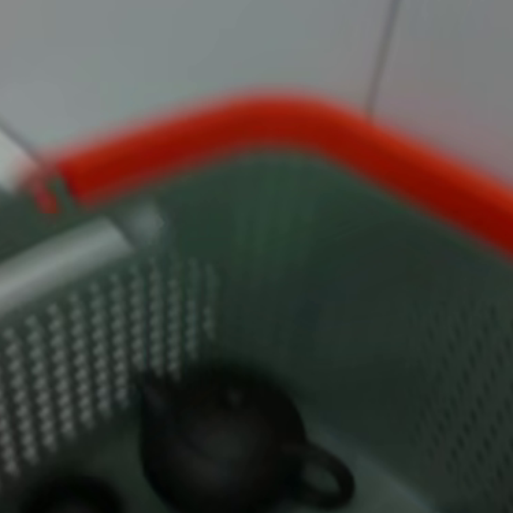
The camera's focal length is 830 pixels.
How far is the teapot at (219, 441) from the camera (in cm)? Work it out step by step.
True size ≈ 7.9 cm
Edge pixels: (140, 452), (306, 431)
Apparent size = √((306 - 140)² + (452 - 431)²) = 167 px
Depth = focal length · true size / apparent size = 830 · 7.9 / 167 = 39.3 cm
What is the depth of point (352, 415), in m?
0.420
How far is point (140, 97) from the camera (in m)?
0.503
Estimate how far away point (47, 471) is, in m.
0.395
